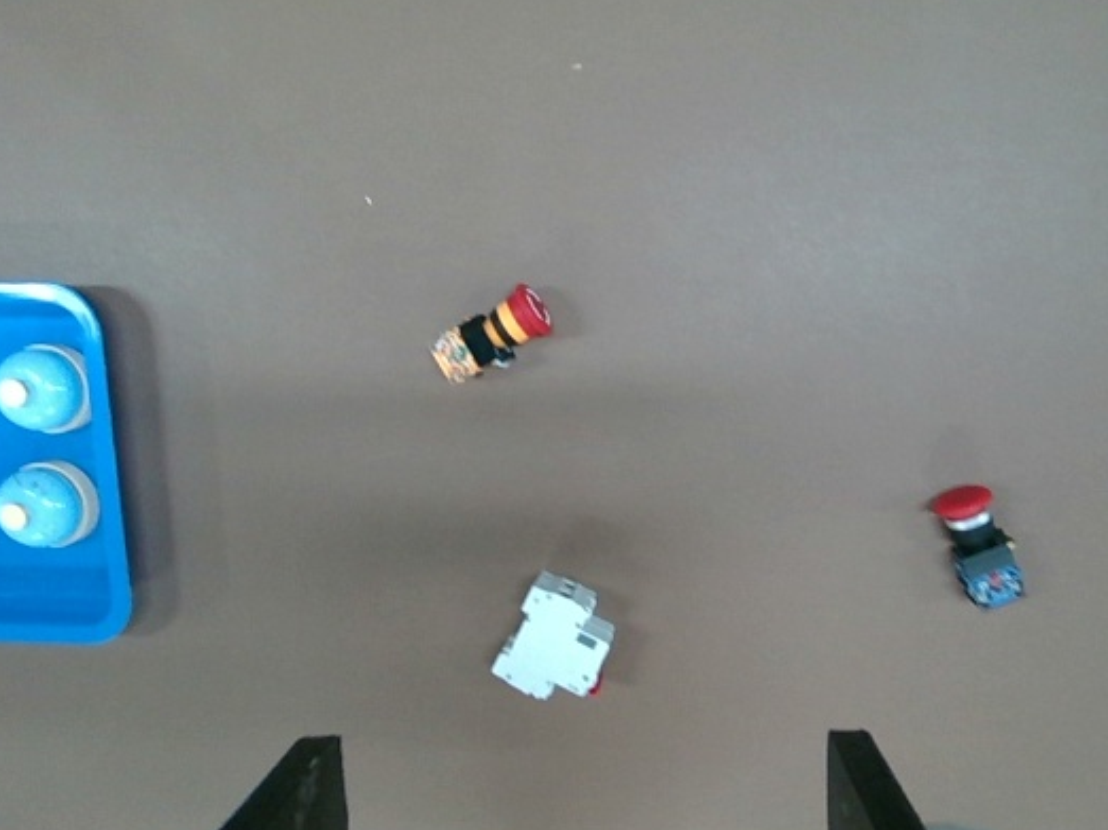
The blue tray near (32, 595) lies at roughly 0.634 metres from the camera.
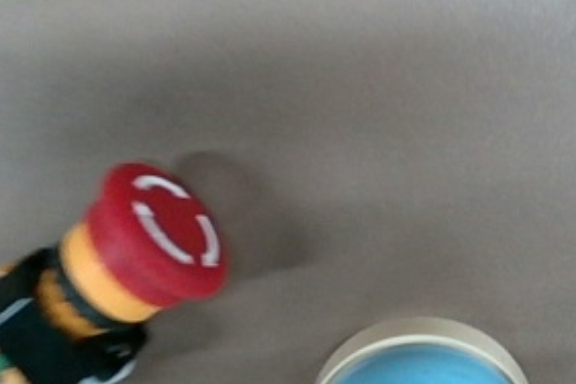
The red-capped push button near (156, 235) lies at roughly 0.185 metres from the camera.
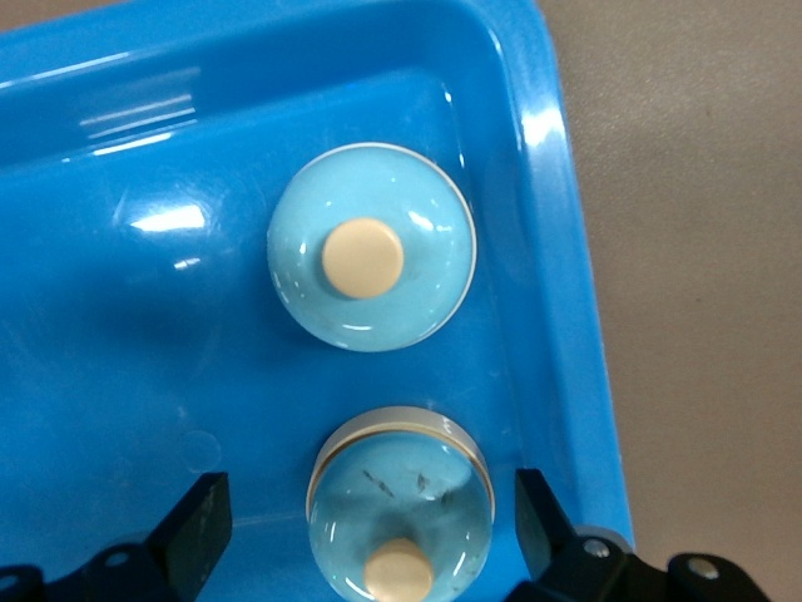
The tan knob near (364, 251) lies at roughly 0.118 metres from the camera.
